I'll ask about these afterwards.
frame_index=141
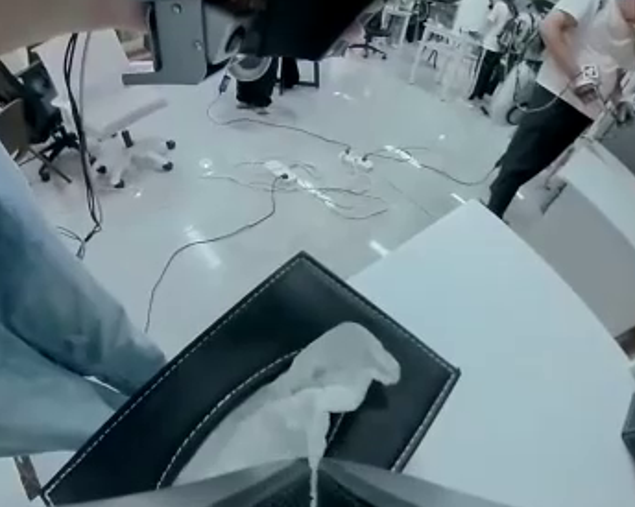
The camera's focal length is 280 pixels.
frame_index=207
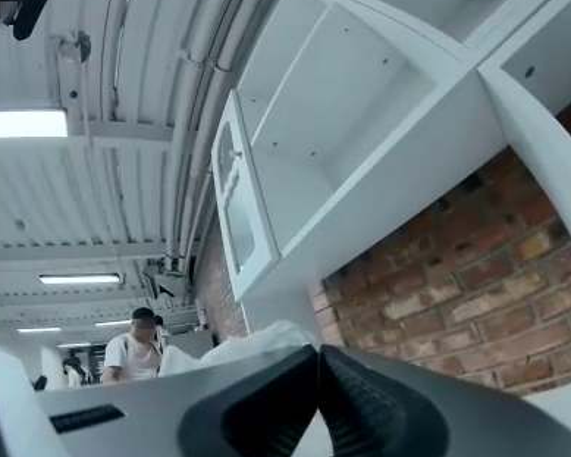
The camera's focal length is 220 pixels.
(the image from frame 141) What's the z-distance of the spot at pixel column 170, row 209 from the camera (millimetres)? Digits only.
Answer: 1350
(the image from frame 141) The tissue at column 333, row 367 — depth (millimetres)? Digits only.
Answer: 136
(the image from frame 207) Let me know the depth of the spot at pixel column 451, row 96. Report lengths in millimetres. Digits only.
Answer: 161
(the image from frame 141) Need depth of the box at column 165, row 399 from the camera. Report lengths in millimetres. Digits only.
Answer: 126
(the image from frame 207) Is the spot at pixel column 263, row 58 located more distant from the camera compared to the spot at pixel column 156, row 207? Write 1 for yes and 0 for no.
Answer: 0
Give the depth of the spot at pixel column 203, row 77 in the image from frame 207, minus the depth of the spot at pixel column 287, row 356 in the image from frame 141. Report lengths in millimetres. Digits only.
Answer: 1124
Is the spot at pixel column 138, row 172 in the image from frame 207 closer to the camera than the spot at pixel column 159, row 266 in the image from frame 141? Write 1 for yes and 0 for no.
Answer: 0
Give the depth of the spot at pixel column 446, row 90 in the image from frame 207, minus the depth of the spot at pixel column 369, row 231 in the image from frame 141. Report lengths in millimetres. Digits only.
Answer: -1197
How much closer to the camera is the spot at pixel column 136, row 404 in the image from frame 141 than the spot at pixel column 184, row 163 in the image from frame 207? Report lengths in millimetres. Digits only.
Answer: 1756
